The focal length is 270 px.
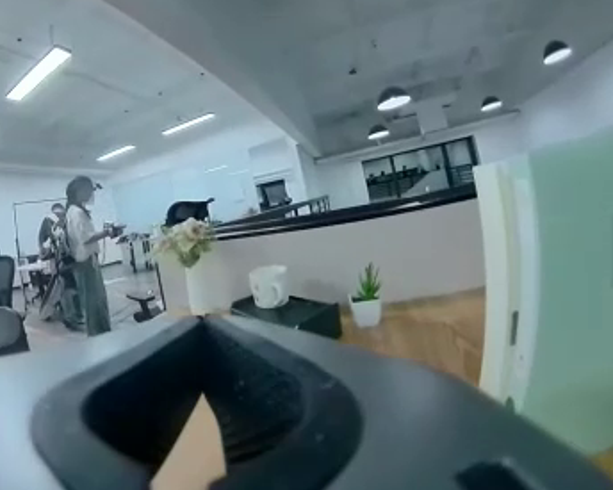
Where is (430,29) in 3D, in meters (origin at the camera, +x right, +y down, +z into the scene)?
(2.399, -3.359, 3.797)

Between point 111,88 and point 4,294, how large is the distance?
12.007 feet

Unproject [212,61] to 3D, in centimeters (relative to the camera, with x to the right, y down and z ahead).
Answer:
(-58.0, -128.5, 152.7)

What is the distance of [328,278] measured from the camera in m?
0.814

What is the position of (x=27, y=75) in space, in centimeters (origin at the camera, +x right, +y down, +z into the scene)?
(-259.7, -157.9, 129.8)

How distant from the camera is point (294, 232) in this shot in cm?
80.2

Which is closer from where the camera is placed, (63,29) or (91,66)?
(63,29)

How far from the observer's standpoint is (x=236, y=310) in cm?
68.3

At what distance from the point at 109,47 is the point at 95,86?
987mm

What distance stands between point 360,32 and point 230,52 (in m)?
3.085

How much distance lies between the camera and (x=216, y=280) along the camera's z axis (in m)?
0.824

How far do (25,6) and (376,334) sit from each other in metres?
3.725

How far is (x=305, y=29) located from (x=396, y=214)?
3.802m

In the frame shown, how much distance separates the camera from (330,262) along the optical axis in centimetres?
80.4

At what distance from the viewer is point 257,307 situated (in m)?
0.694

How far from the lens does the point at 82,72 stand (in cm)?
234.6

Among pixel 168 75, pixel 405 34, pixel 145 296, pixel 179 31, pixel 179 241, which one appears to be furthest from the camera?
pixel 405 34

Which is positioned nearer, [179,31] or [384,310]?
[384,310]

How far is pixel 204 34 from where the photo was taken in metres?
1.213

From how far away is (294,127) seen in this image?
3910mm

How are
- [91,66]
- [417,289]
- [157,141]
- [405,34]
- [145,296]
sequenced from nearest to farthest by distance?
[417,289] → [145,296] → [91,66] → [405,34] → [157,141]

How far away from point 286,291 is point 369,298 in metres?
0.197
